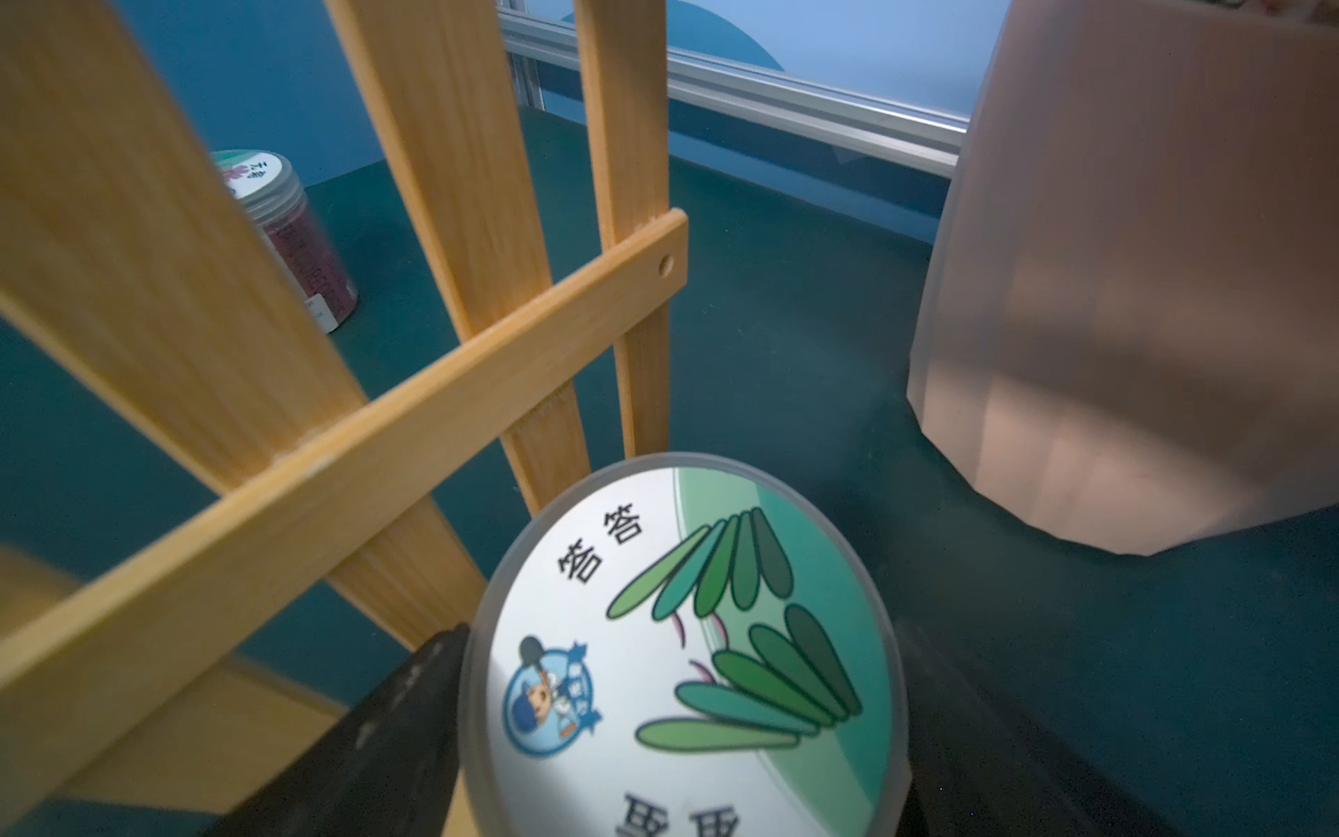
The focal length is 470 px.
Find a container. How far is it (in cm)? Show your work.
Location: (681, 690)
Edges: (470, 645), (895, 645)
Apparent size = 895 - 470 = 425 px
Actual size ~ 7.8 cm
Distance from the camera = focal length * actual size / apparent size = 470 * 7.8 / 425 = 8.6 cm
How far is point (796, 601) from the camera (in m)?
0.089
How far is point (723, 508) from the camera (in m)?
0.099
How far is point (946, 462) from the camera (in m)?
0.248
